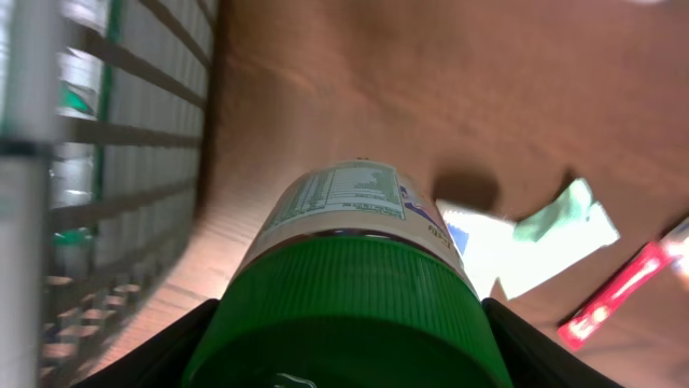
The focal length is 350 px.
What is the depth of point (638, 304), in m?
0.423
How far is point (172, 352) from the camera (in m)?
0.067
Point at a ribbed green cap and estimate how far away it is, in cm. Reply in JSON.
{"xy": [348, 313], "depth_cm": 5.9}
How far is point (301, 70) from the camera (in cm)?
36.9
